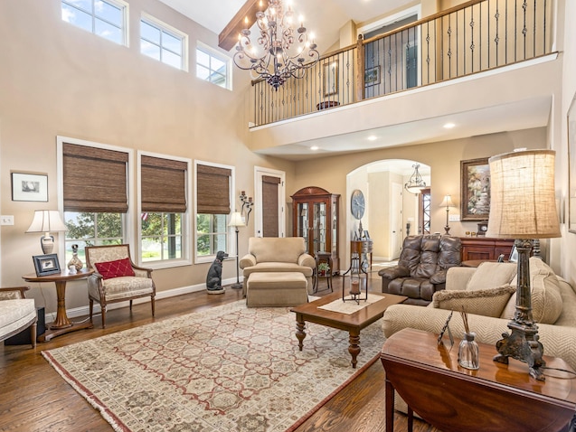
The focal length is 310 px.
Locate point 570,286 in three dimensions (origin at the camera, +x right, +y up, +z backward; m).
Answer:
(1.97, -0.50, -2.17)

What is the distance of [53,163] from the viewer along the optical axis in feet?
12.4

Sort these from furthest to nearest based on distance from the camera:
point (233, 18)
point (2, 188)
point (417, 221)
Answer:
1. point (417, 221)
2. point (233, 18)
3. point (2, 188)

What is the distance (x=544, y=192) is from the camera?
123 centimetres

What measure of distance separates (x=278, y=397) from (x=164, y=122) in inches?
169

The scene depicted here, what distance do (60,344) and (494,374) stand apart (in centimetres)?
365

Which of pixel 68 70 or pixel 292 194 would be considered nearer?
pixel 68 70

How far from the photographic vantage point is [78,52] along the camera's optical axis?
13.1ft

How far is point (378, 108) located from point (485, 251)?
2623 millimetres

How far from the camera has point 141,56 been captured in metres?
4.60

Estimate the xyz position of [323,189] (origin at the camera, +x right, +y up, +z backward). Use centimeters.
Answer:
(76, 57, -667)

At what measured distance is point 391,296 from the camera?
3.34 metres

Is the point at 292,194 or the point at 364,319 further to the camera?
the point at 292,194

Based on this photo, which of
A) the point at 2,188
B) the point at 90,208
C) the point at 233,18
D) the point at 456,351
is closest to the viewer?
the point at 456,351

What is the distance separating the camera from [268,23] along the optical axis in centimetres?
315

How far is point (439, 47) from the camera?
18.7 ft

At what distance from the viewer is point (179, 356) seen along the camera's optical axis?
2773 millimetres

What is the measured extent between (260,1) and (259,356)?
4.82m

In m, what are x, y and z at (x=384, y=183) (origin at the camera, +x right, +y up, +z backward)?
(2.86, 0.95, -9.21)

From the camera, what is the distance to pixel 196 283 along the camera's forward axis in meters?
5.34

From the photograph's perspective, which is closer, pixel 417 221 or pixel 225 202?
pixel 225 202

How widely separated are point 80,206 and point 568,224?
204 inches

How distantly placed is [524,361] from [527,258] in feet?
1.40
